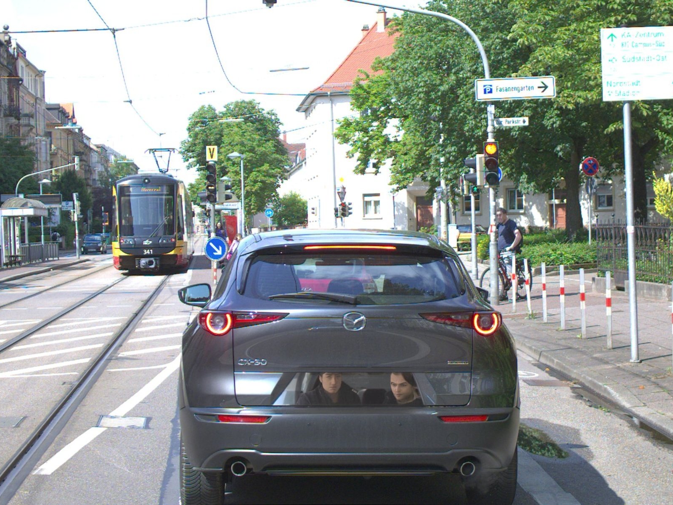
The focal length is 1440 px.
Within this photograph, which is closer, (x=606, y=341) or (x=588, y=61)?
(x=606, y=341)

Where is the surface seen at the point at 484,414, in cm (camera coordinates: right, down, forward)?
(72, 79, 705)

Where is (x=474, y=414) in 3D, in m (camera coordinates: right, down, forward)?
(0.67, 0.79, 7.06)

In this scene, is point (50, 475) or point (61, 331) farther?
point (61, 331)

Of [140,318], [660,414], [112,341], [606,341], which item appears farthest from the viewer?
[140,318]

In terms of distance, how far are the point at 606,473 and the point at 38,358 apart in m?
9.40

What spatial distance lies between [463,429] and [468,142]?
4082 cm

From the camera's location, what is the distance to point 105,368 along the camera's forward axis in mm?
16011

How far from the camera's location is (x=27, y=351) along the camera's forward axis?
1834cm

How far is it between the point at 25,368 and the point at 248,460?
31.3ft

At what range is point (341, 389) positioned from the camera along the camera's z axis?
707 cm

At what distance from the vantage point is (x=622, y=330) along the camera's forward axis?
63.8ft

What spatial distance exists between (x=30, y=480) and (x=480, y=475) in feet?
9.42

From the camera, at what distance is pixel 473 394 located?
23.3 ft

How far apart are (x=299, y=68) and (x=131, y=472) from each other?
53141 millimetres

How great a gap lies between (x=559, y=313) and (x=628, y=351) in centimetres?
655

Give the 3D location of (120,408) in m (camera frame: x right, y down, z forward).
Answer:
(-1.84, 1.33, 12.31)

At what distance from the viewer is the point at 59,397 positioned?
43.1 ft

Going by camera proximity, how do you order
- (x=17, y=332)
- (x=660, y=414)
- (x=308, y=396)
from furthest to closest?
1. (x=17, y=332)
2. (x=660, y=414)
3. (x=308, y=396)

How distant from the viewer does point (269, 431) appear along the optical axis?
707cm

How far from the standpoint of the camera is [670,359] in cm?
1552

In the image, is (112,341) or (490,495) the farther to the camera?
(112,341)

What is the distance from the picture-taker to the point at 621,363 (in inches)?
611
